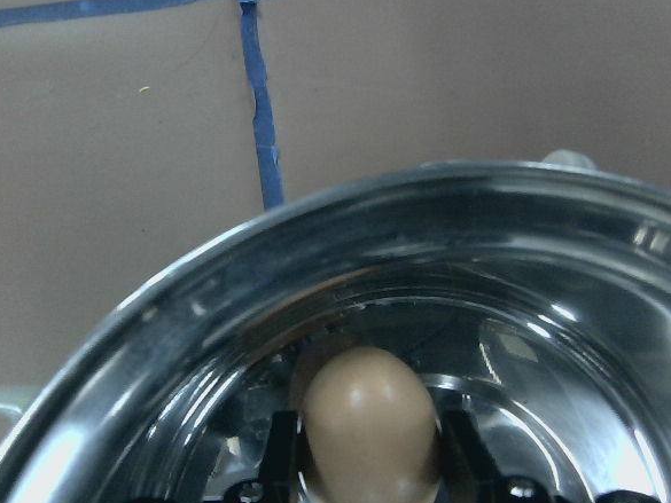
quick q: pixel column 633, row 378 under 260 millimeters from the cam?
Yes

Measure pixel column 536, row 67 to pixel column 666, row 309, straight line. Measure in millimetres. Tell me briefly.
About 166 millimeters.

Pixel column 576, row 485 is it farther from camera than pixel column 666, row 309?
Yes

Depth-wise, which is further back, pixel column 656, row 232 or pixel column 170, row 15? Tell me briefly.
Pixel column 170, row 15 is the more distant one.

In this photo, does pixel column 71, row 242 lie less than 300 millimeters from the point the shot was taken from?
Yes

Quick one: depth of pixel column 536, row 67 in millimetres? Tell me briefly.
Roughly 271 millimeters from the viewpoint.

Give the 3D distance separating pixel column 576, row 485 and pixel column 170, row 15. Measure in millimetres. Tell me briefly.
roughly 271 millimeters

